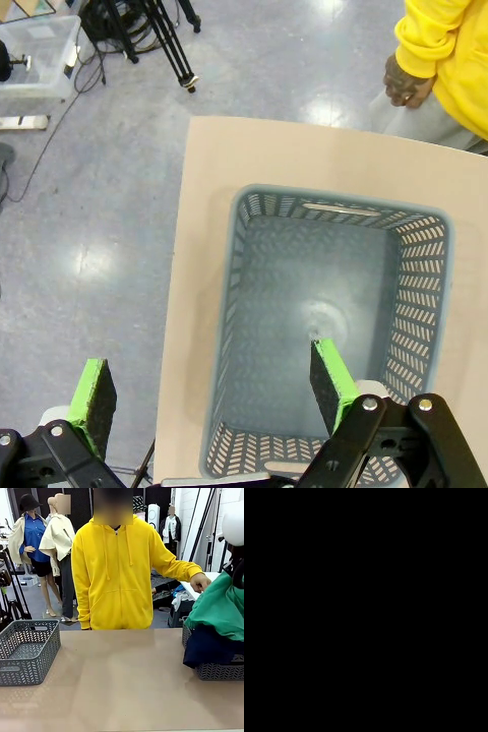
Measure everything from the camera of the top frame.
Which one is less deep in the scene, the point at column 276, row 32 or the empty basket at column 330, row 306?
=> the empty basket at column 330, row 306
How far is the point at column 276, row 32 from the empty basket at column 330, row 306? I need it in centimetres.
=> 135.2 centimetres
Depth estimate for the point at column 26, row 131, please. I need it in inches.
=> 55.7 inches
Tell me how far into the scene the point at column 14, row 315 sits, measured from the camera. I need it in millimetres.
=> 1364 millimetres
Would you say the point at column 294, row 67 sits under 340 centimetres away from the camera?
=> yes
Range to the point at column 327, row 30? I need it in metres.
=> 1.380 metres
